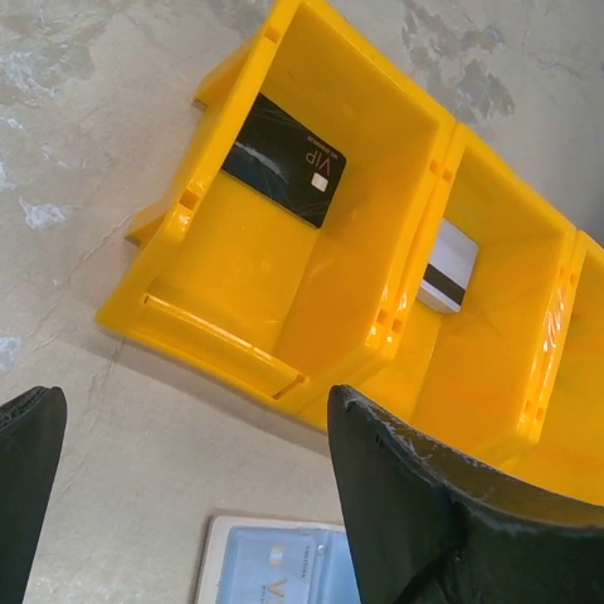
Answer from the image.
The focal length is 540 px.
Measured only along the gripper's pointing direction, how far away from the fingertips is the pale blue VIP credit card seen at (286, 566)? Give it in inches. Roughly 0.7 inches.
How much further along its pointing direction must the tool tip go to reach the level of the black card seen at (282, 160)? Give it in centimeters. 20.3 centimeters from the fingertips.
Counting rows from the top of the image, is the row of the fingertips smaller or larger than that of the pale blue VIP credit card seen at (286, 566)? The row number is smaller for the fingertips.
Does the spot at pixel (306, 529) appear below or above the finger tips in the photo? In the photo, the spot at pixel (306, 529) is below the finger tips.
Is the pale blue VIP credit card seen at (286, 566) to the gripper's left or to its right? Right, no doubt.
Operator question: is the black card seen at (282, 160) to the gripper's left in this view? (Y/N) N
